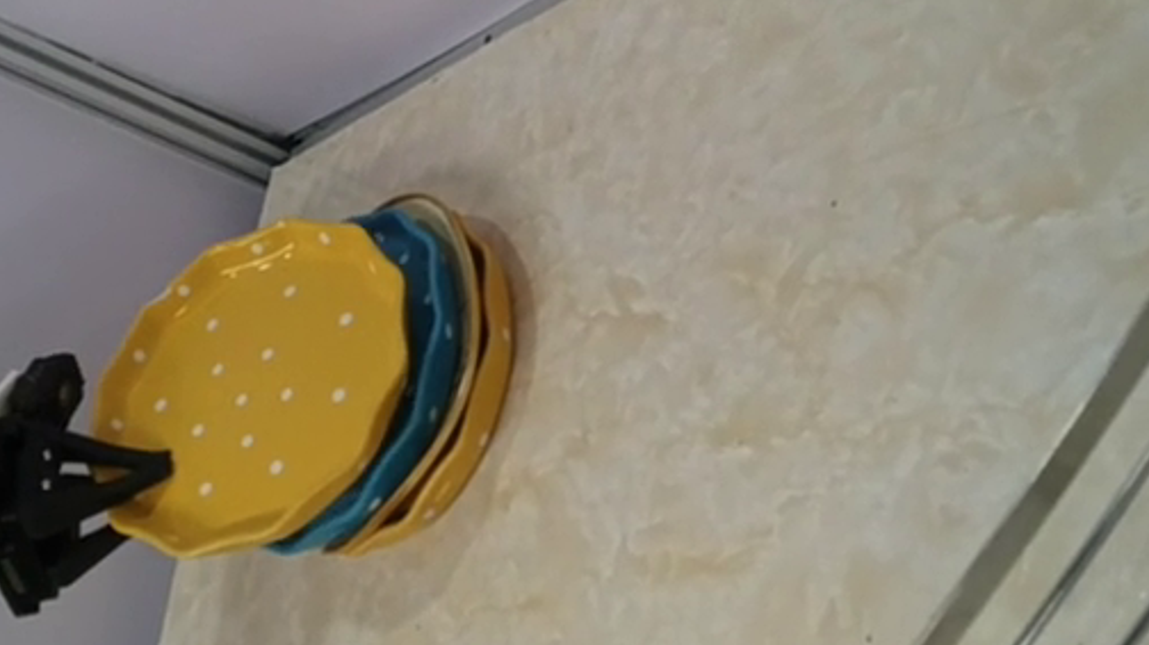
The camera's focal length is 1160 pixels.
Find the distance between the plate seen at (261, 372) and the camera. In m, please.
The plate seen at (261, 372) sits about 0.623 m away.
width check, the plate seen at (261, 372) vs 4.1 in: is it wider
Yes.
